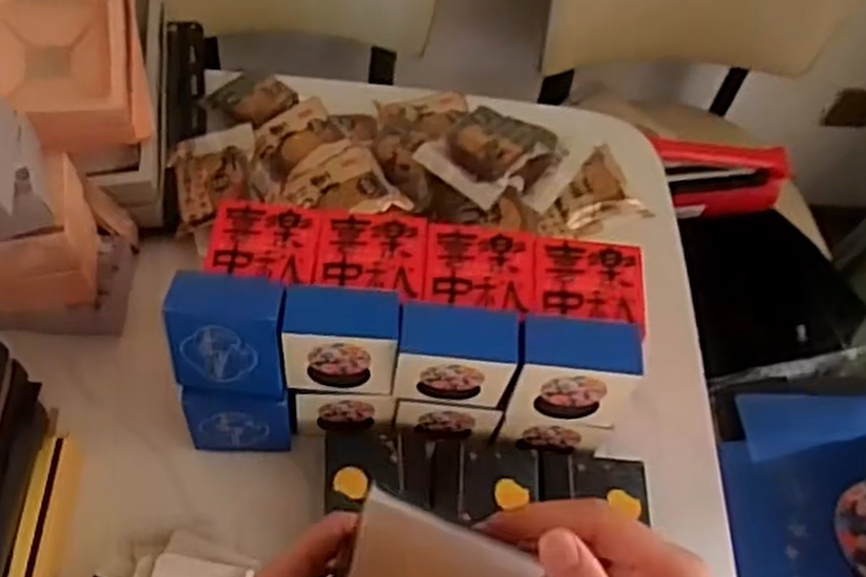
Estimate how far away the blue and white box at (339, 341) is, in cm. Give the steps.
Opposite edges: (280, 339), (398, 339)
Real size: about 9.2 cm
Size in the image = 398 - 280 = 118 px
Focal length: about 830 px
Depth = focal length * real size / size in the image = 830 * 9.2 / 118 = 64.7 cm
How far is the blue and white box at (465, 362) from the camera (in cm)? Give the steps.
Opposite edges: (397, 355), (520, 355)
Real size: about 9.5 cm
Size in the image = 520 - 397 = 123 px
Depth = focal length * real size / size in the image = 830 * 9.5 / 123 = 64.1 cm
